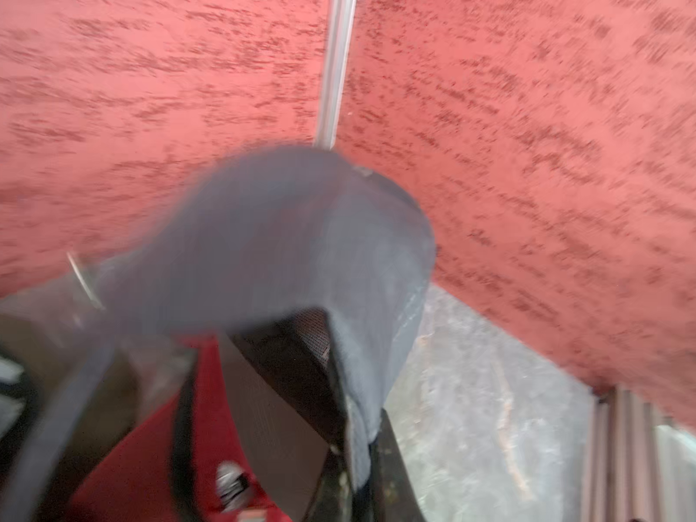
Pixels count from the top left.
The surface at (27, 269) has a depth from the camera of 41.2 centimetres.
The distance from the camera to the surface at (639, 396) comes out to 47.6 centimetres.
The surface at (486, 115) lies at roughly 47.5 centimetres from the camera.
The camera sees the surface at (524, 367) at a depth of 48.2 centimetres.
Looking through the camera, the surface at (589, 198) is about 42.5 centimetres away.
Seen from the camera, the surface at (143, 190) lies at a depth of 46.8 centimetres.
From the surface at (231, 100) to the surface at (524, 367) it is 64.6 centimetres.
